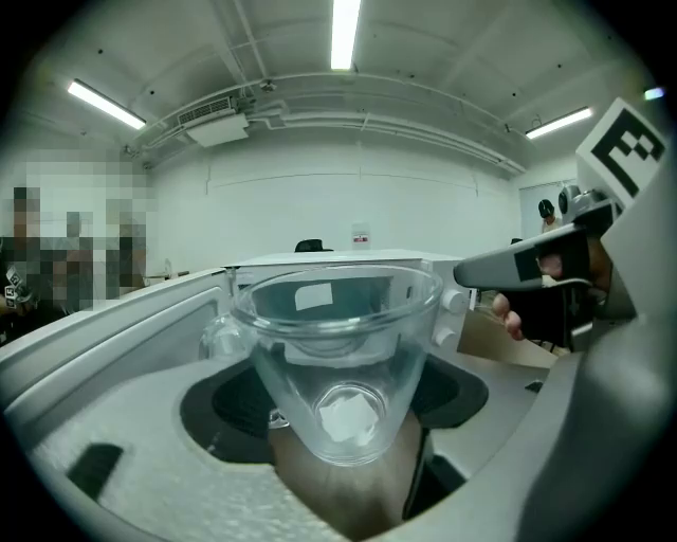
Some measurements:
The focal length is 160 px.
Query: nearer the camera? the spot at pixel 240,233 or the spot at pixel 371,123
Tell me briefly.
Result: The spot at pixel 371,123 is in front.
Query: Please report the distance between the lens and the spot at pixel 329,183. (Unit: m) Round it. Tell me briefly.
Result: It's roughly 2.3 meters from the lens.
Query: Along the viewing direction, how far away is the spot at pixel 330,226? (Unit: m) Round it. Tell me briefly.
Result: Close to 2.4 meters.
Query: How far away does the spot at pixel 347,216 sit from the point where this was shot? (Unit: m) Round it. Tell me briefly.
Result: The depth is 2.4 meters.
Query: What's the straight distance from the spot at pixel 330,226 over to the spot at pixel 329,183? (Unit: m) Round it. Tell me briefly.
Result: Just about 0.7 meters.
